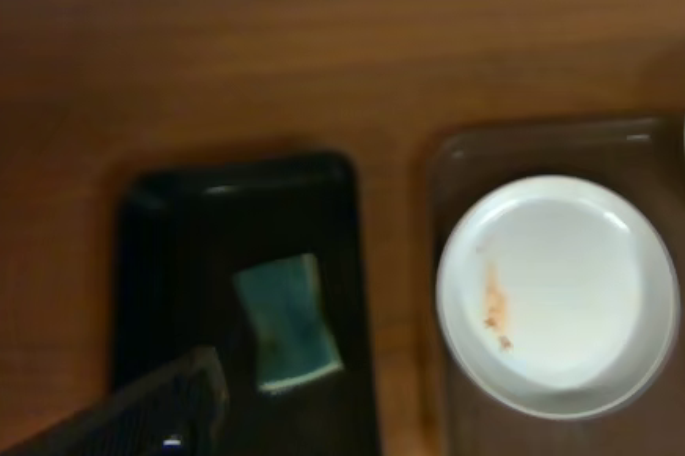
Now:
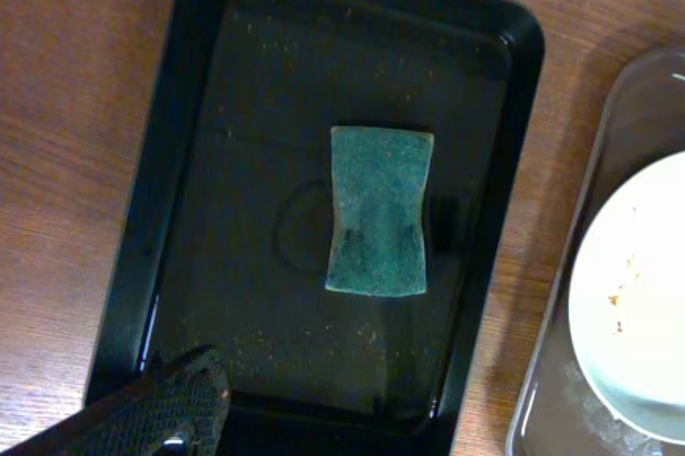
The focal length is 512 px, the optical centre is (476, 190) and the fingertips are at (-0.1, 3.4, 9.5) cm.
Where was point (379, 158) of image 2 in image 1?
[272, 282]
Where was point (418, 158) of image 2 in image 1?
[301, 272]
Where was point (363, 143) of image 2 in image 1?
[259, 276]
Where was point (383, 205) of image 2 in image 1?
[284, 314]
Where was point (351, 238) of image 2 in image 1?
[268, 345]
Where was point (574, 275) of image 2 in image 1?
[441, 315]
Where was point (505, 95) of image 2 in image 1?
[349, 211]
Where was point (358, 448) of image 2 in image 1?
out of view
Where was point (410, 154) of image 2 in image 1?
[294, 272]
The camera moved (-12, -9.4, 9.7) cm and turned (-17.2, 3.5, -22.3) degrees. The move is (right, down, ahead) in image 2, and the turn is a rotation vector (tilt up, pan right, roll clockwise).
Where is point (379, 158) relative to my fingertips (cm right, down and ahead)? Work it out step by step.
Match in image 1: (272, 282)
Lens distortion: small
Corrected for the turn = (272, 282) rotated by (17.2, -3.5, 22.3) degrees = (242, 37)
Parallax in x = 242 − 379 = -137 px
Pixels from centre = 242 − 476 = -234 px
Depth = (focal length × move right − pixels from centre × move ahead) / parallax = (512 × (-12) − (-234) × 9.7) / (-137) = (-6144 − (-2269.8)) / (-137) = -3874.2 / (-137) = 28.3 cm
Right of the camera = (x − centre x) × depth / focal length = (379 − 476) × 28.3 / 512 = -5.4 cm
Down from the camera = (y − centre y) × depth / focal length = (158 − 190) × 28.3 / 512 = -1.8 cm
From the fingertips = (right, down, depth) − fingertips = (-5.4, -1.8, 28.3) − (-0.1, 3.4, 9.5) = (-5.3, -5.2, 18.8) cm
Would the fingertips close on that exact spot? no
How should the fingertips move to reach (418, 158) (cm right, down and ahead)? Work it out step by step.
Match in image 1: (301, 272)
Lens distortion: small
Corrected for the turn = (301, 272) rotated by (17.2, -3.5, 22.3) degrees = (274, 39)
Parallax in x = 274 − 418 = -144 px
Pixels from centre = 274 − 476 = -202 px
Depth = (focal length × move right − pixels from centre × move ahead) / parallax = (512 × (-12) − (-202) × 9.7) / (-144) = (-6144 − (-1959.4)) / (-144) = -4184.6 / (-144) = 29.1 cm
Right of the camera = (x − centre x) × depth / focal length = (418 − 476) × 29.1 / 512 = -3.3 cm
Down from the camera = (y − centre y) × depth / focal length = (158 − 190) × 29.1 / 512 = -1.8 cm
From the fingertips = (right, down, depth) − fingertips = (-3.3, -1.8, 29.1) − (-0.1, 3.4, 9.5) = (-3.2, -5.2, 19.6) cm
Would the fingertips close on that exact spot? no
